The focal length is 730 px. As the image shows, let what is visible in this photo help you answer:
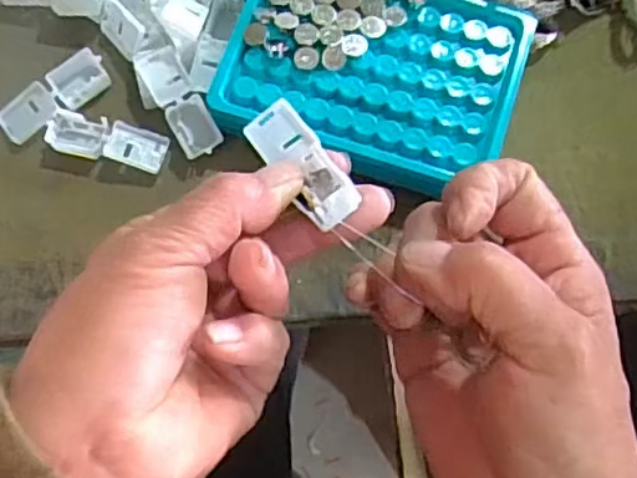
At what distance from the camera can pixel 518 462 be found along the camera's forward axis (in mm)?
216

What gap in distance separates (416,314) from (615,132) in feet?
0.55

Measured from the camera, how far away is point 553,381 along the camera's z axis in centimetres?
20.8

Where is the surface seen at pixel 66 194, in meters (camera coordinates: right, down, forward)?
(-0.117, -0.021, 0.332)

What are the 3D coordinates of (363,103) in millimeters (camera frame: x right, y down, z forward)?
(20, -61, 331)

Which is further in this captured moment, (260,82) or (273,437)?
(273,437)

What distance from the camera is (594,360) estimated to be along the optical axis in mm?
214

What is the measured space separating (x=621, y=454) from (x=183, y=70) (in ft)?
0.78

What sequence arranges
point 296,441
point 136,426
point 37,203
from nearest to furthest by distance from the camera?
point 136,426 < point 37,203 < point 296,441

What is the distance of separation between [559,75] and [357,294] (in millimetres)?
173

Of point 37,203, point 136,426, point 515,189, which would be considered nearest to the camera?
point 136,426

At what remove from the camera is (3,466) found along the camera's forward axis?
18.2 centimetres

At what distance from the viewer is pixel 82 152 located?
336 mm

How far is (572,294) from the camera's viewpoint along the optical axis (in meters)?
0.24

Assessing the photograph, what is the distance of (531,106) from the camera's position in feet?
1.17

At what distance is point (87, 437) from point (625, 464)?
0.506ft

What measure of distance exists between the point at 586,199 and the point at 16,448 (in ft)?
0.87

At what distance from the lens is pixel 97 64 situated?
0.34 metres

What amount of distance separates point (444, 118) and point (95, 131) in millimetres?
160

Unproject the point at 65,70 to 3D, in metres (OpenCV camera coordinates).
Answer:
(-0.119, -0.079, 0.337)

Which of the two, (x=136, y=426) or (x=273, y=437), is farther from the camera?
(x=273, y=437)

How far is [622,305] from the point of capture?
0.33m

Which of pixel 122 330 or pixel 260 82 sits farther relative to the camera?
pixel 260 82
